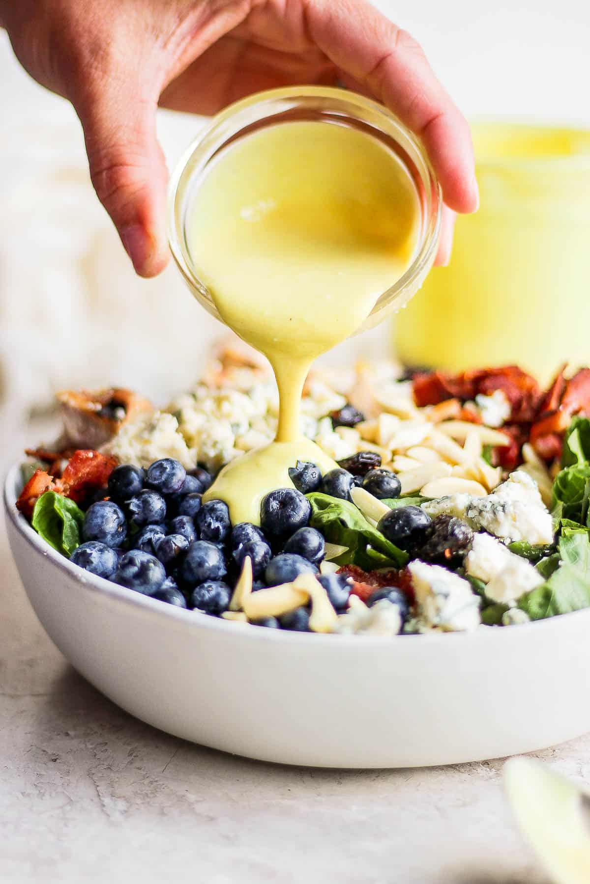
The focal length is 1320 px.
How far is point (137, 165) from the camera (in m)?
0.375
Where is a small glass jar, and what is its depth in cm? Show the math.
Pixel: (306, 112)
Opposite edges: (181, 157), (439, 192)
Size in pixels = √((439 − 181)² + (192 − 157)²) = 260 px
Real size ≈ 7.8 cm
Depth = focal length × real size / size in pixels = 1320 × 7.8 / 260 = 39.6 cm
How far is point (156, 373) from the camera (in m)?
0.607
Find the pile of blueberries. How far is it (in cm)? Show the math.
Pixel: (206, 538)
Opposite edges: (84, 530), (323, 548)
Size in pixels = √((323 − 84)² + (548 − 530)²) = 240 px
Real size ≈ 6.5 cm
Depth = focal length × real size / size in pixels = 1320 × 6.5 / 240 = 35.8 cm
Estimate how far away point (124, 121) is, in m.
0.380
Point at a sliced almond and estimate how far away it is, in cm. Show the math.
Pixel: (477, 428)
Opposite edges: (438, 425), (510, 440)
Size in pixels = √((510 − 438)² + (440 − 425)²) = 74 px
Real size ≈ 2.4 cm
Depth = focal length × real size / size in pixels = 1320 × 2.4 / 74 = 42.8 cm
